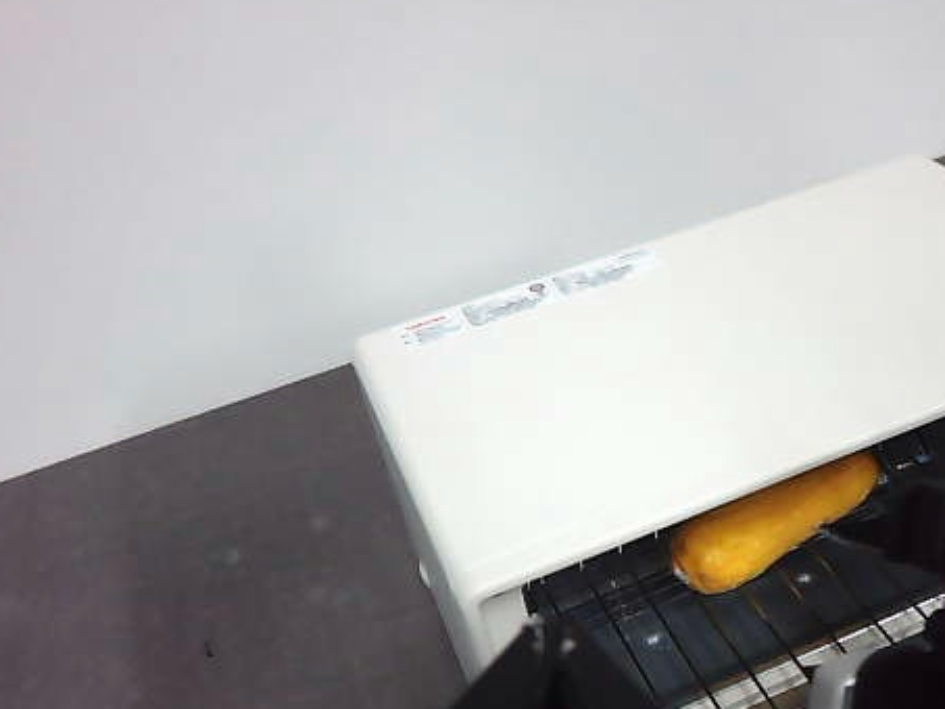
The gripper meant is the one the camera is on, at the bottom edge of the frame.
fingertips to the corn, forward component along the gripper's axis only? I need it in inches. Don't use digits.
eleven inches

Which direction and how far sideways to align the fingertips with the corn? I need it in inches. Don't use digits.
four inches right

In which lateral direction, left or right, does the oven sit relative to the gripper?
right

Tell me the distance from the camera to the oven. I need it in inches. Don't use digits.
seventeen inches

